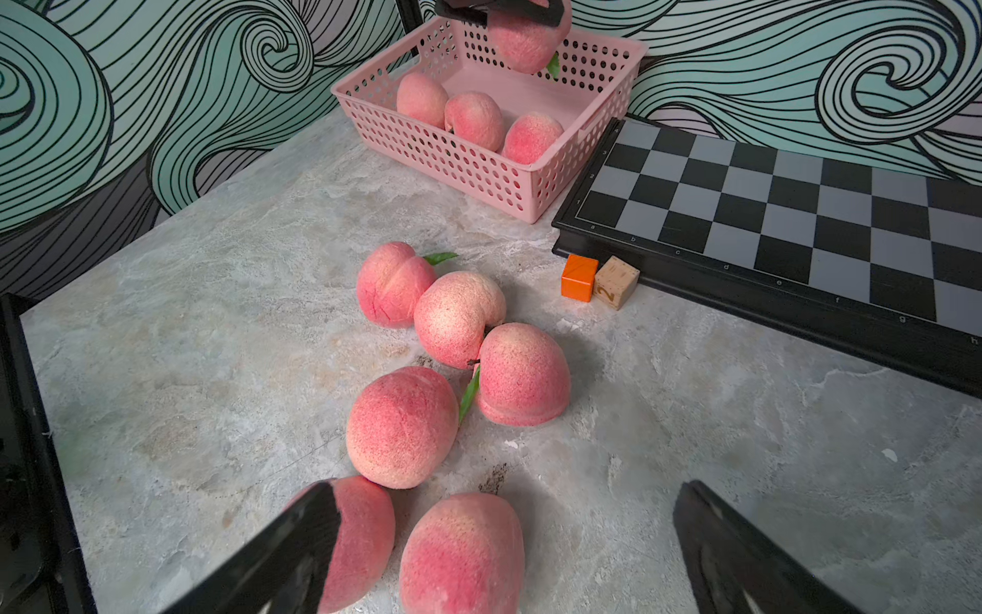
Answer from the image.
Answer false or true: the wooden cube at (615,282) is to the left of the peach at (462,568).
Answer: false
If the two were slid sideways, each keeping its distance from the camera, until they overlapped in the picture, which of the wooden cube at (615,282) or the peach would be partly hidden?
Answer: the wooden cube
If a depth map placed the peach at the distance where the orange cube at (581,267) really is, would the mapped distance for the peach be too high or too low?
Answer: too high
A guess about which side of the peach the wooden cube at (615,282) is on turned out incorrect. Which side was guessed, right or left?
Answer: left
